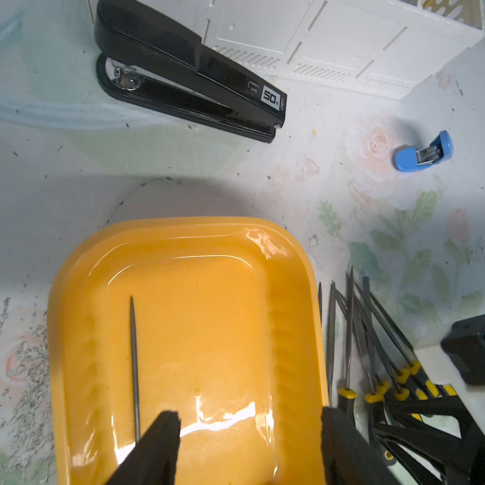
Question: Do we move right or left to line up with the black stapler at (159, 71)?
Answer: left

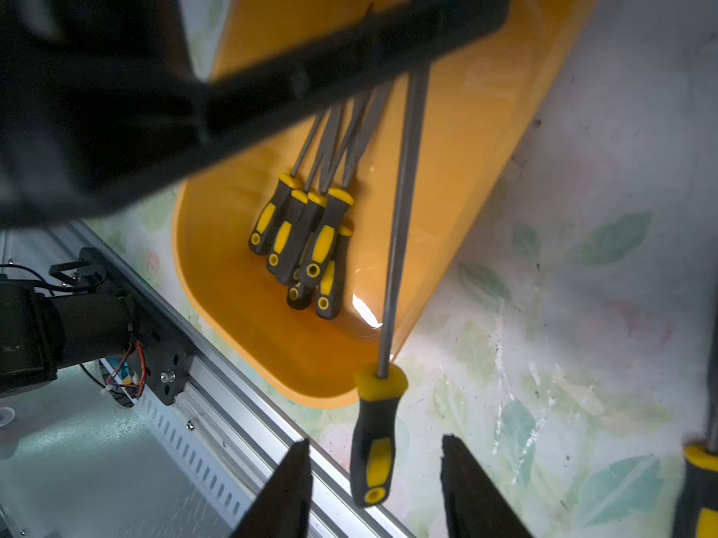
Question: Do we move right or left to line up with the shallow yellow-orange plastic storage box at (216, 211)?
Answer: left

